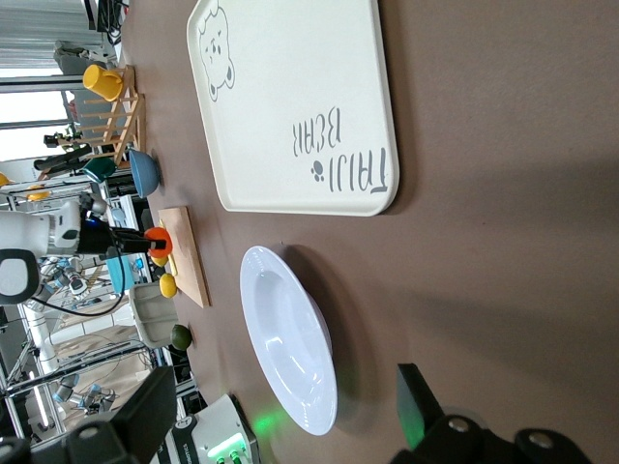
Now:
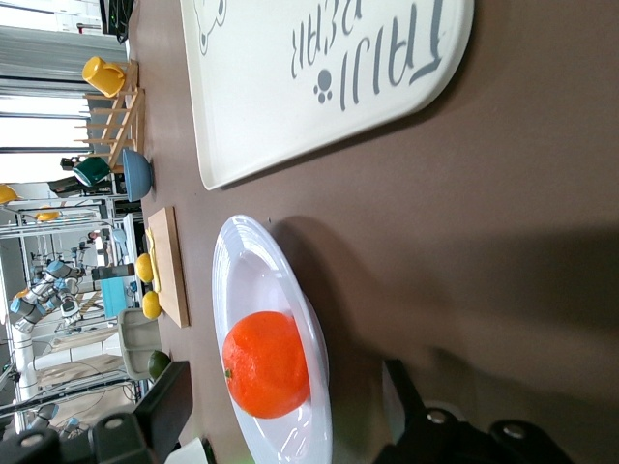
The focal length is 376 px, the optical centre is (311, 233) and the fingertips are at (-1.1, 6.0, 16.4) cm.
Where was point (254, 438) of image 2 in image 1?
[282, 392]
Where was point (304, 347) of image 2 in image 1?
[313, 333]
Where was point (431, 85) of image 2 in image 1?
[381, 204]
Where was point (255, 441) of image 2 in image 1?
[283, 394]
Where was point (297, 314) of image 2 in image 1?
[308, 313]
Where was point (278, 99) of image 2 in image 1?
[284, 164]
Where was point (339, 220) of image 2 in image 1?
[334, 257]
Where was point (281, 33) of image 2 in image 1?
[284, 122]
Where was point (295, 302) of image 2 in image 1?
[306, 305]
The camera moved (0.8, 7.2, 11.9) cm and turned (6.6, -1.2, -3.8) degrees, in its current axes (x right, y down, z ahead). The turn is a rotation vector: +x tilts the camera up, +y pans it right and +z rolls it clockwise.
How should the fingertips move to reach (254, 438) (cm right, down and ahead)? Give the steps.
In image 1: (282, 392)
Lens distortion: small
Without the rotation = (282, 392) rotated by (-6.6, 1.2, 3.8) degrees = (276, 443)
Disparity in x = 276 − 254 = 22 px
Pixels from centre = 276 − 311 = -35 px
Depth = (focal length × move right − pixels from centre × move ahead) ÷ disparity = (376 × 0.8 − (-35) × 11.9) ÷ 22 = (300.8 − (-416.5)) ÷ 22 = 717.3 ÷ 22 = 32.6 cm
Right of the camera ≈ -5.0 cm
Down from the camera ≈ 18.0 cm
From the fingertips = (right, down, depth) − fingertips = (-5.0, 18.0, 32.6) − (-1.1, 6.0, 16.4) = (-3.9, 12.0, 16.2) cm
Is that point where the fingertips would close? no
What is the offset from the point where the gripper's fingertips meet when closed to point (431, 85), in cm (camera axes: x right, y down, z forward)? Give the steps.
In image 1: (381, 204)
Lens distortion: small
Without the rotation = (381, 204) rotated by (-6.6, 1.2, 3.8) degrees = (389, 252)
Disparity in y = 252 − 85 = 167 px
Pixels from centre = 252 − 233 = 19 px
Depth = (focal length × move down − pixels from centre × move ahead) ÷ disparity = (376 × 7.2 − 19 × 11.9) ÷ 167 = (2707.2 − 226.1) ÷ 167 = 2481.1 ÷ 167 = 14.9 cm
Right of the camera = (x − centre x) × depth ÷ focal length = (431 − 311) × 14.9 ÷ 376 = 4.8 cm
Down from the camera = (y − centre y) × depth ÷ focal length = (85 − 233) × 14.9 ÷ 376 = -5.9 cm
From the fingertips = (right, down, depth) − fingertips = (4.8, -5.9, 14.9) − (-1.1, 6.0, 16.4) = (5.9, -11.9, -1.5) cm
Is that point where the fingertips would close? no
